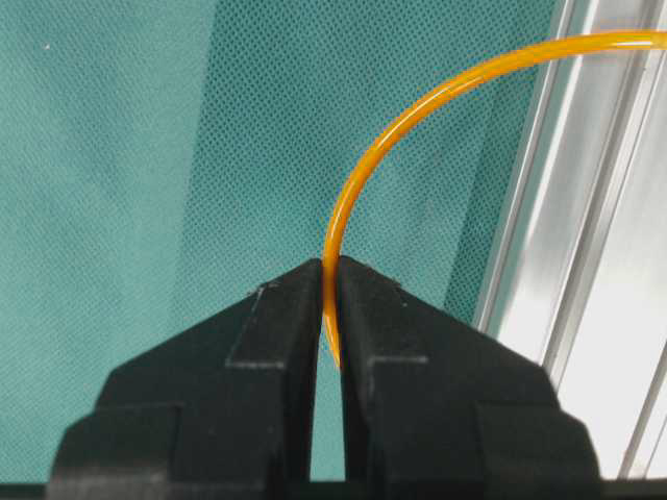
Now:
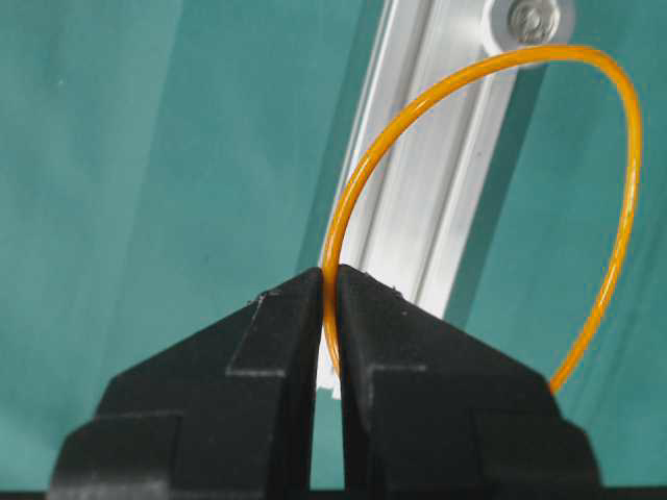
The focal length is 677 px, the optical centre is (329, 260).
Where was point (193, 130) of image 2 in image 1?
[270, 119]
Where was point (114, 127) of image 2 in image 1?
[147, 121]
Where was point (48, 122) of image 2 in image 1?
[48, 118]
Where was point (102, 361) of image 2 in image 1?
hidden
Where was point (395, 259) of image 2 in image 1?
[620, 328]
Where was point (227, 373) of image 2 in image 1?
on the gripper
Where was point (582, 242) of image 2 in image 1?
out of view
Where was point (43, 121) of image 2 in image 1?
[40, 117]
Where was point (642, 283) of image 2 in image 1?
out of view
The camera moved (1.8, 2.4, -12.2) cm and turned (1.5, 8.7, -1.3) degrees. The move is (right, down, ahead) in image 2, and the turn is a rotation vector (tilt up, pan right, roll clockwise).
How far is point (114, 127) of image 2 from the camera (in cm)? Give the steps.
In image 1: (147, 121)
Lens distortion: small
With the camera's turn undone = (147, 121) rotated by (-1.5, -8.7, 1.3) degrees = (36, 127)
Parallax in x = 36 − 114 = -78 px
Pixels from centre = 36 − 329 = -293 px
Depth = (focal length × move right − pixels from centre × move ahead) ÷ parallax = (677 × 1.8 − (-293) × (-12.2)) ÷ (-78) = (1218.6 − 3574.6) ÷ (-78) = -2356 ÷ (-78) = 30.2 cm
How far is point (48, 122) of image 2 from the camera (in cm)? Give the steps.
In image 1: (48, 118)
Lens distortion: small
With the camera's turn undone = (48, 118) rotated by (-1.5, -8.7, 1.3) degrees = (-76, 118)
Parallax in x = -76 − 48 = -124 px
Pixels from centre = -76 − 329 = -405 px
Depth = (focal length × move right − pixels from centre × move ahead) ÷ parallax = (677 × 1.8 − (-405) × (-12.2)) ÷ (-124) = (1218.6 − 4941) ÷ (-124) = -3722.4 ÷ (-124) = 30.0 cm
